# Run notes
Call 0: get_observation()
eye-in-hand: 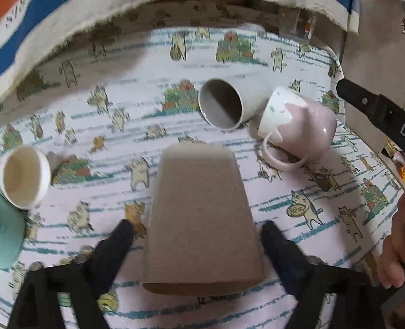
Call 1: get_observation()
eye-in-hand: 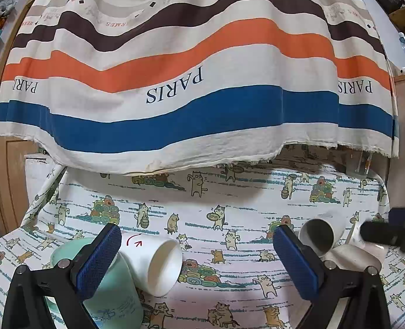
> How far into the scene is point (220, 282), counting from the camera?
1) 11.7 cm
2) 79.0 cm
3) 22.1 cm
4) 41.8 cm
3)
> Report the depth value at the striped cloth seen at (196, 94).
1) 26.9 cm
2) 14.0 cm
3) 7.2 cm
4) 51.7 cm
1)
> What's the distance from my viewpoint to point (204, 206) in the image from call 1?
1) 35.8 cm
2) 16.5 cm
1)
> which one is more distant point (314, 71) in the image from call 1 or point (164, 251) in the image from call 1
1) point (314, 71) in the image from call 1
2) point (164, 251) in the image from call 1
1)
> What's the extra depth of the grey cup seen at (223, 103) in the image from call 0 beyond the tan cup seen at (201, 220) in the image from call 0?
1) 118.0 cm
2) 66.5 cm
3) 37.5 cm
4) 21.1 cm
4)
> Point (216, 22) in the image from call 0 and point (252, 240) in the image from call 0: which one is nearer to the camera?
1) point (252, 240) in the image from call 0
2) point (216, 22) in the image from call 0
1)
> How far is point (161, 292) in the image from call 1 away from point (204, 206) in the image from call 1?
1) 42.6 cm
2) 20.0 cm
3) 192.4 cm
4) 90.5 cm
2)
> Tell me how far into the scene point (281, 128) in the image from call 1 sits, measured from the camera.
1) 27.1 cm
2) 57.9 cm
1)
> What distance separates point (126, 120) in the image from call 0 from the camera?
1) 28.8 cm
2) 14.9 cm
1)
